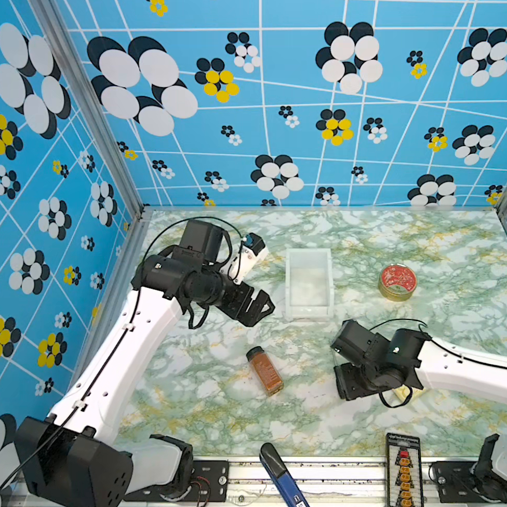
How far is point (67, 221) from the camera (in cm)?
91.3
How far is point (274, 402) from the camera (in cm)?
84.9
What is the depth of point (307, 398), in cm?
85.9
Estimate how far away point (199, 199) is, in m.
1.246
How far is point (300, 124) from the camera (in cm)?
103.8
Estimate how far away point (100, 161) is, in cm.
106.5
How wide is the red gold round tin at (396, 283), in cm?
9.9
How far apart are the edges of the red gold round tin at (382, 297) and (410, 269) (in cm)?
10.9
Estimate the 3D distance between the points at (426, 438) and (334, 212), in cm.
67.7
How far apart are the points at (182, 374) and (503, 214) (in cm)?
107.6
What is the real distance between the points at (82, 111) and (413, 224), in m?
0.972
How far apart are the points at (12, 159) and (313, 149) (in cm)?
71.0
